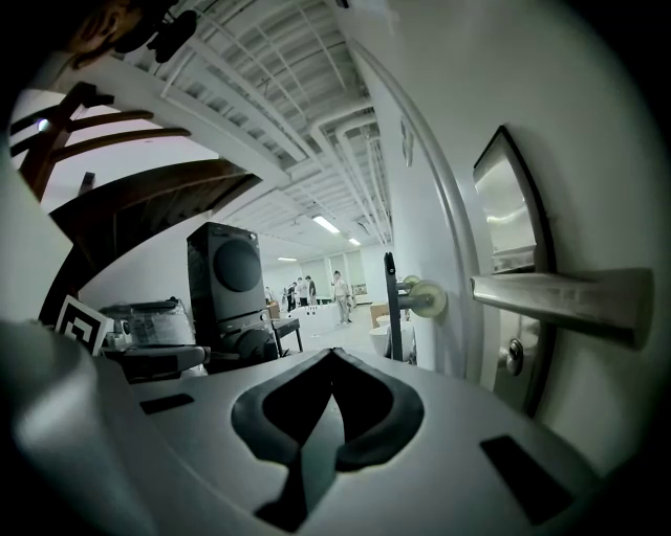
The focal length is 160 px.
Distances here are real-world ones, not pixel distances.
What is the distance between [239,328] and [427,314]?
4.513 ft

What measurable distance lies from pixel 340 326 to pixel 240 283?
354.3 cm

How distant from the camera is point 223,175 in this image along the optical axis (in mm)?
1152

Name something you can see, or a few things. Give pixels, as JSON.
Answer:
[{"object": "door lock", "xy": [513, 357]}, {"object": "lever handle", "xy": [561, 296]}]

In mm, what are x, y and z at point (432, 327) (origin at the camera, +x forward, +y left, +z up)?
(731, -519, -297)

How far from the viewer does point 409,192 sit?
71.3cm

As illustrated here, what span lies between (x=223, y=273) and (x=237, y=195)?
50.69 inches

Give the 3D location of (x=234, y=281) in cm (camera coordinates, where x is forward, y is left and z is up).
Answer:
(123.6, 85.2, -9.0)

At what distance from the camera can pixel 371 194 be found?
2.301 meters

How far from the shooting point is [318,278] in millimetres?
5379

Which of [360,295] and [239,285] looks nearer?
[239,285]

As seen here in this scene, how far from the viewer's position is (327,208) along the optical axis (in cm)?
307.4

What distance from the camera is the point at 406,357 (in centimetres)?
198.6

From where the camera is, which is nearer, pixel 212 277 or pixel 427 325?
pixel 427 325

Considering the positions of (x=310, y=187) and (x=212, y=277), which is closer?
(x=212, y=277)

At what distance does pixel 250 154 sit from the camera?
1.211 m

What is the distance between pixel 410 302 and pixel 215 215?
110.19 inches

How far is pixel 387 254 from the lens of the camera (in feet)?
1.564
